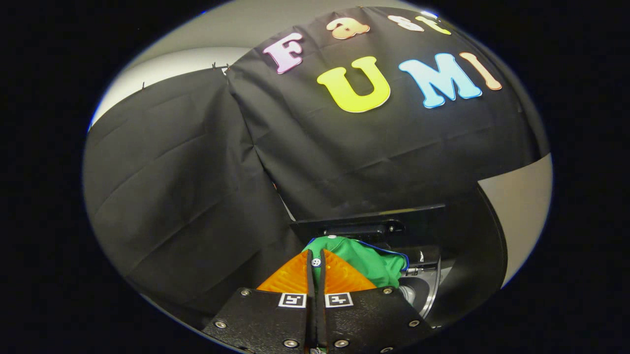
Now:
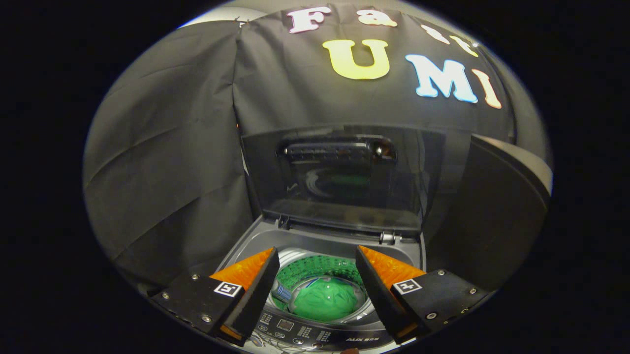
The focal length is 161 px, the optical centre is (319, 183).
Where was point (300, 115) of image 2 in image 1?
[328, 167]
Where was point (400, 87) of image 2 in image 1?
[408, 105]
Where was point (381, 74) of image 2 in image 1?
[386, 97]
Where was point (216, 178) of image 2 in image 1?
[272, 233]
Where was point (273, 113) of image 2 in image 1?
[303, 167]
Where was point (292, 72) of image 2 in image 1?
[303, 122]
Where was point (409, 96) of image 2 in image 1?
[420, 113]
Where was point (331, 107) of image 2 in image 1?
[353, 149]
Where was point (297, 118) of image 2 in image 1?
[326, 166]
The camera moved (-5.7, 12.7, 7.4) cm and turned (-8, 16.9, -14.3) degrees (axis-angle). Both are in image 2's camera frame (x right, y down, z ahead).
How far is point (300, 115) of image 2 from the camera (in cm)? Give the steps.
Match in image 1: (328, 167)
Lens distortion: too large to triangulate
Depth ≈ 69.1 cm
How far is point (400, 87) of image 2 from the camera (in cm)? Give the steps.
Match in image 1: (408, 105)
Lens distortion: too large to triangulate
Depth ≈ 56.0 cm
